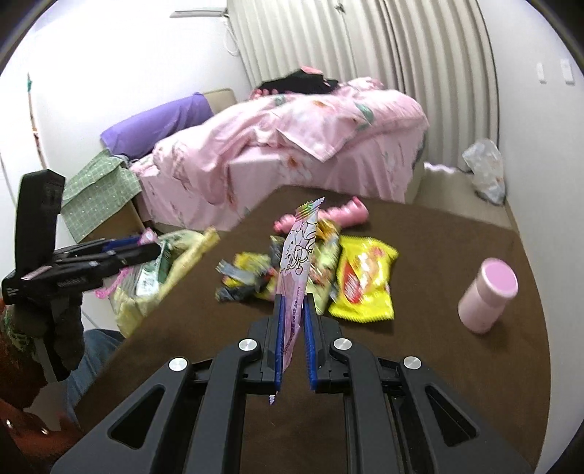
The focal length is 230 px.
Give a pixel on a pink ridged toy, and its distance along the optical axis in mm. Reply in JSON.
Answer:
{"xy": [339, 215], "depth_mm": 341}

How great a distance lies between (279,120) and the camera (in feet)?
1.678

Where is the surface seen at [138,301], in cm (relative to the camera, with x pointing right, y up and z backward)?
(-26.3, -9.6, -31.2)

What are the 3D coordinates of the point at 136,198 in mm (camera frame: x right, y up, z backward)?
(-1278, 382, -1510)

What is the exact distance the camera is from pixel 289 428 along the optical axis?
145 mm

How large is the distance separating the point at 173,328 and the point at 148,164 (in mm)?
1554

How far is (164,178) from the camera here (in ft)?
3.283

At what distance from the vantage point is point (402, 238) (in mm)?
311

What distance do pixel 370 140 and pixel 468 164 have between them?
133.0 cm

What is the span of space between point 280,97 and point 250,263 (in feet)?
2.186

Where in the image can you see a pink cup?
[489,295]

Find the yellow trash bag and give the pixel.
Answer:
(164, 277)

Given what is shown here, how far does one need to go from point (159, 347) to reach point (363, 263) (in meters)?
0.272

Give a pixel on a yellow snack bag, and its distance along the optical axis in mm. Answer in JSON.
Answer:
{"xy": [363, 280], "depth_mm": 250}

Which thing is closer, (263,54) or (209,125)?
(209,125)

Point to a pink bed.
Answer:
(292,146)

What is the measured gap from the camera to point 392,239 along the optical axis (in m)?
0.313

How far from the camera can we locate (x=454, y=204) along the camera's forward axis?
120.7cm

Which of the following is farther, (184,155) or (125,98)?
(125,98)

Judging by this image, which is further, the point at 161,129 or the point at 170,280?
the point at 161,129

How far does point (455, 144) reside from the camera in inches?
57.79

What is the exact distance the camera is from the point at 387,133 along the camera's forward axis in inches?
20.31

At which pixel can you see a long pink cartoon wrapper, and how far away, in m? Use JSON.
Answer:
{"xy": [298, 262], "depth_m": 0.116}
